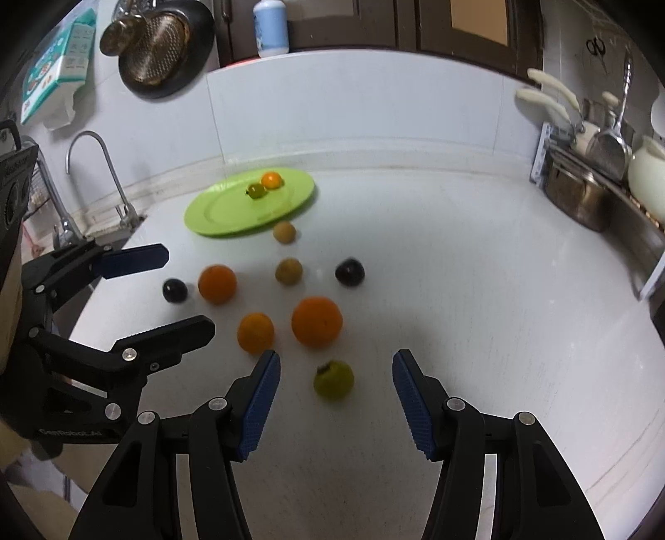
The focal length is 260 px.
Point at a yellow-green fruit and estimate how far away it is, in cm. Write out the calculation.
Location: (333, 379)
Endpoints: (315, 375), (353, 387)
Size in the image = √((353 − 315)² + (387 − 375)²) = 40 px
Real size ≈ 2.7 cm
Distance = focal length × real size / size in the image = 260 × 2.7 / 40 = 17.6 cm
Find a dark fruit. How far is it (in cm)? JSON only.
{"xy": [175, 290], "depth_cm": 23.6}
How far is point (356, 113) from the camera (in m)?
0.395
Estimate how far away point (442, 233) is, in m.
0.309
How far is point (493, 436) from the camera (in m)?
0.060
